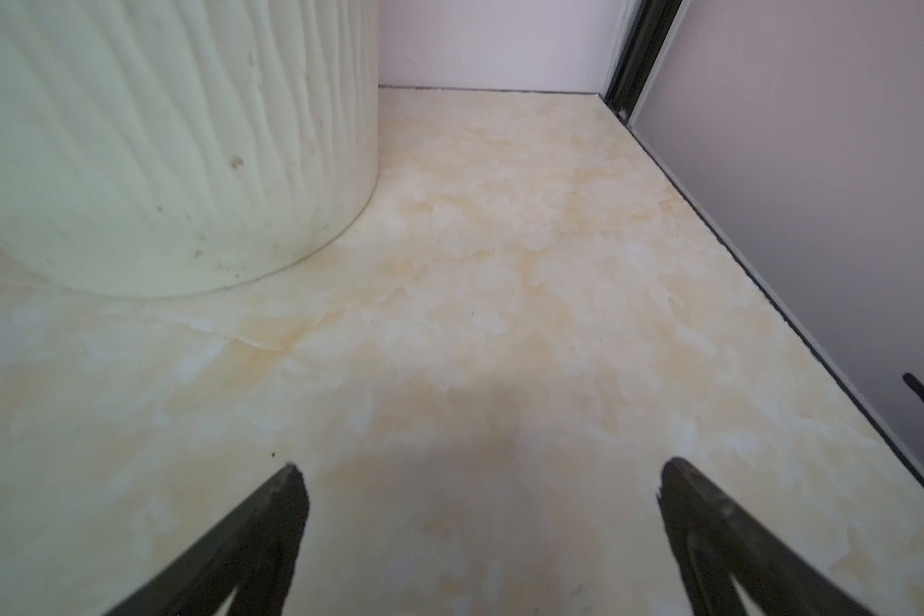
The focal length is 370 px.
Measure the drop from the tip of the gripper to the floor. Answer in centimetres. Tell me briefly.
The tips are 7.4 cm up.
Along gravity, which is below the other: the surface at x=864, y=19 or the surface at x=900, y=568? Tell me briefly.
It's the surface at x=900, y=568.
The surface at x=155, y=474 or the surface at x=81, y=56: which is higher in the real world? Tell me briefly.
The surface at x=81, y=56 is higher.
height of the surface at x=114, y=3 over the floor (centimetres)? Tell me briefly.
Its height is 13.2 cm.
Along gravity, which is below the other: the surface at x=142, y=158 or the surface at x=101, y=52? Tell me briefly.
The surface at x=142, y=158 is lower.
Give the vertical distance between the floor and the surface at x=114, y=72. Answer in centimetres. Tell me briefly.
Its height is 11.4 cm.
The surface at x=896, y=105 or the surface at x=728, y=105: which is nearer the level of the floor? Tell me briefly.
The surface at x=728, y=105 is lower.
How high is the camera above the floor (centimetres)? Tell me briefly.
The camera is at 17.8 cm.
